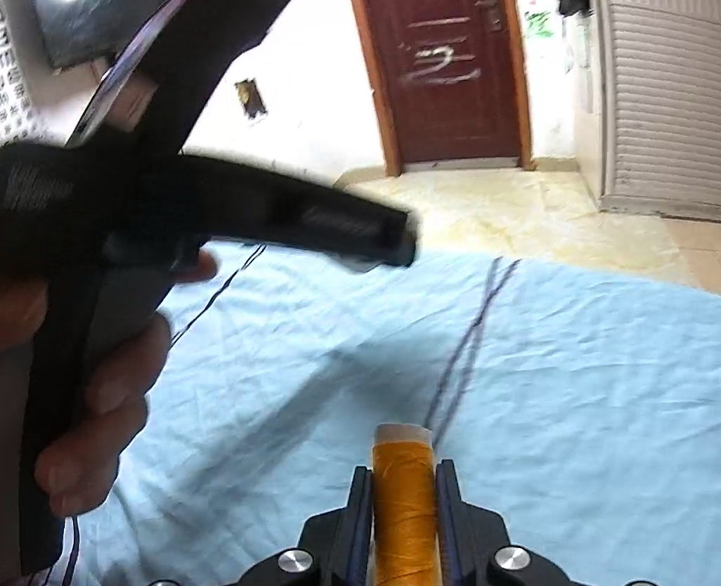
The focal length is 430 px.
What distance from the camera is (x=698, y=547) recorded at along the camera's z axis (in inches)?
3.86

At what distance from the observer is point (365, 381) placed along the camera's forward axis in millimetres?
210

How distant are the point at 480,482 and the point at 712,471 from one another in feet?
0.332

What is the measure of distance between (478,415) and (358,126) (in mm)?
2657

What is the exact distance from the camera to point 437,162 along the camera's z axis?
262.7 cm

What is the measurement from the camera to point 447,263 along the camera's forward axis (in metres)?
0.281

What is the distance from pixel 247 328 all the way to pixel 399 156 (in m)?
2.571

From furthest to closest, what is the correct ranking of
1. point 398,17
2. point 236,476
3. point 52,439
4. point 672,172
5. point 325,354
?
point 398,17 > point 672,172 > point 325,354 > point 236,476 > point 52,439

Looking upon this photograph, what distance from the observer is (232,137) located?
5.394 feet

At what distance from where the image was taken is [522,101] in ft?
7.207

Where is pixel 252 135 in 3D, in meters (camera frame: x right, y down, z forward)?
(-0.477, -0.707, 1.780)

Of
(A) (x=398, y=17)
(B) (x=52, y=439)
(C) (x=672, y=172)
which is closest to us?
(B) (x=52, y=439)

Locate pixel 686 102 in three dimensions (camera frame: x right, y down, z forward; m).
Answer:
(1.401, -0.954, 1.401)

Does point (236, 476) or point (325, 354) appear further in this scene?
point (325, 354)

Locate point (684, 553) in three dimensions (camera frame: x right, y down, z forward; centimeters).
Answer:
(11.5, 8.7, 9.9)

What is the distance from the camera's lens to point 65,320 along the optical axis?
110mm

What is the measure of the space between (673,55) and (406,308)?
2.002 metres

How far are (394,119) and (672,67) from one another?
163.2cm

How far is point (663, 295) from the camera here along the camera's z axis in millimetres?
210

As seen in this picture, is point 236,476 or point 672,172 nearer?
point 236,476

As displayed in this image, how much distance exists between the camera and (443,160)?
2.606 metres

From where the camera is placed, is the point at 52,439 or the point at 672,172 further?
the point at 672,172

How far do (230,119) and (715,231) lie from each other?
88.17 inches
